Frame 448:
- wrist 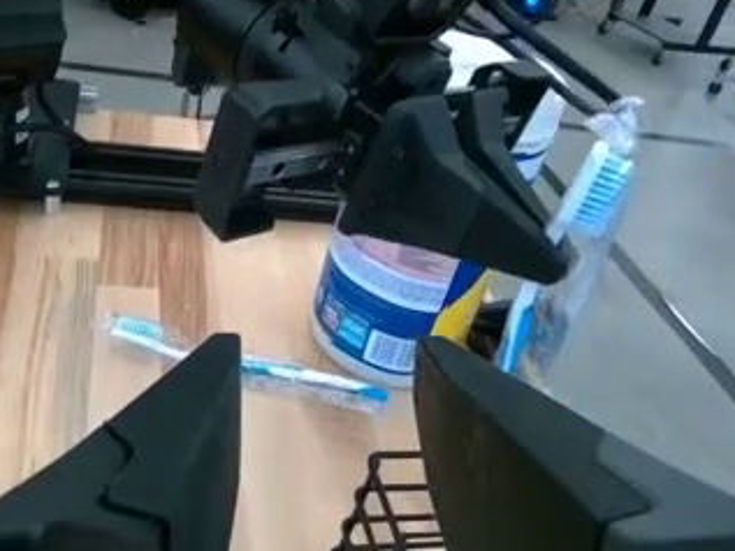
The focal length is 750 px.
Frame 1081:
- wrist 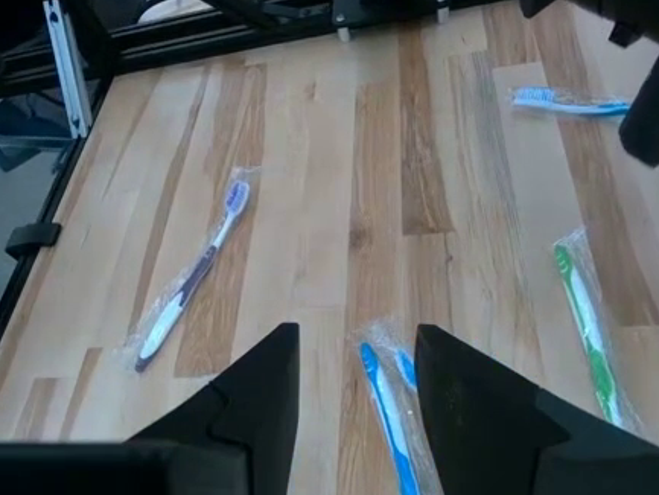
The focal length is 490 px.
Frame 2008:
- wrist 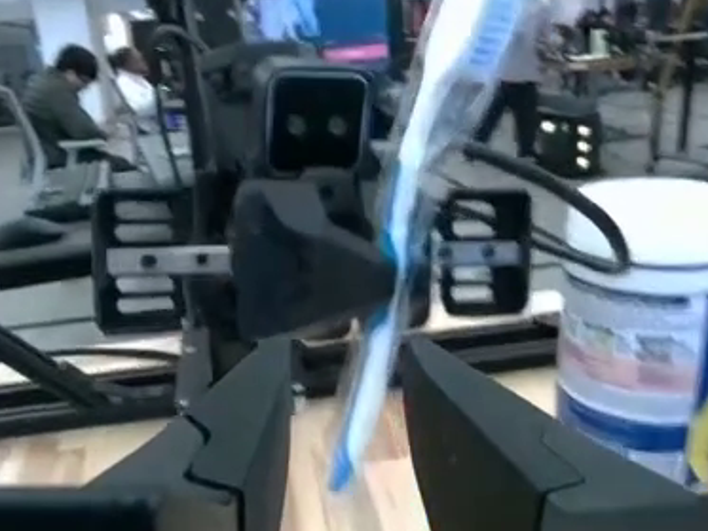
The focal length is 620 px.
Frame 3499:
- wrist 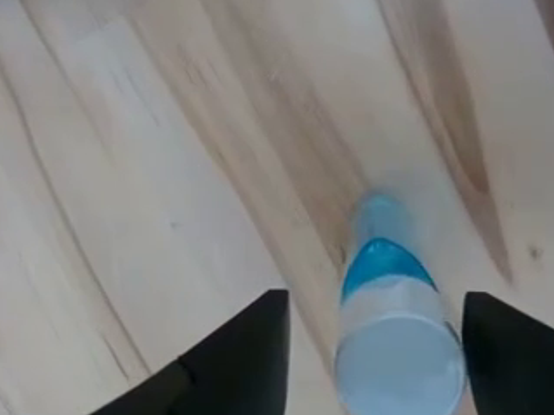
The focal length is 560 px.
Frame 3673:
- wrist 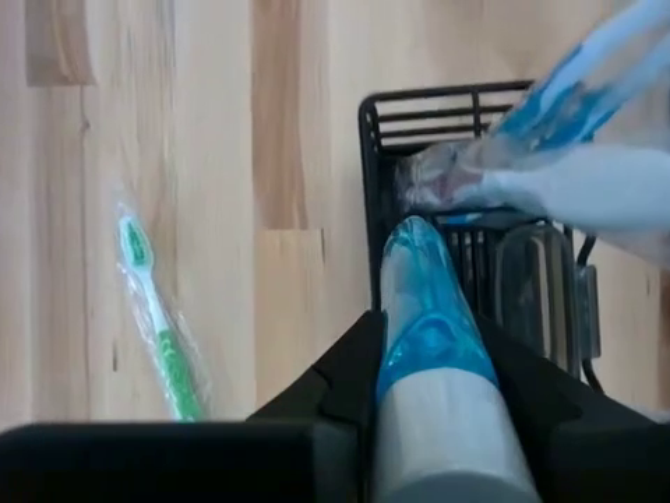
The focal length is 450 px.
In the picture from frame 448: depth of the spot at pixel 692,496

7 centimetres

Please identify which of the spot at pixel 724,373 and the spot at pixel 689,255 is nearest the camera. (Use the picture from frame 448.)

the spot at pixel 724,373

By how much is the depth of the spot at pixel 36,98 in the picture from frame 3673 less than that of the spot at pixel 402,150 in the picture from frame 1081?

17 centimetres

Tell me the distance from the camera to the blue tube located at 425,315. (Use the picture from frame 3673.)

8 centimetres

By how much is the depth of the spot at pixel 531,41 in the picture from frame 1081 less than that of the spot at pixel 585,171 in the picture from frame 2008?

428 centimetres

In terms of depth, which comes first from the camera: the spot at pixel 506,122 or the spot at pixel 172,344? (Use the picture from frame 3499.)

the spot at pixel 506,122

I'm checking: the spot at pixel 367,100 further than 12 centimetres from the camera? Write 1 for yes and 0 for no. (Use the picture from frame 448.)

1

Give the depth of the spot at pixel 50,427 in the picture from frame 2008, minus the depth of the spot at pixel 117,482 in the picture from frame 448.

50 centimetres

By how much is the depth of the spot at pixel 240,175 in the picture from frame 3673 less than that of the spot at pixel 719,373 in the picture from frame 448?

197 centimetres

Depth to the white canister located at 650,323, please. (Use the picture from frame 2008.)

41 centimetres

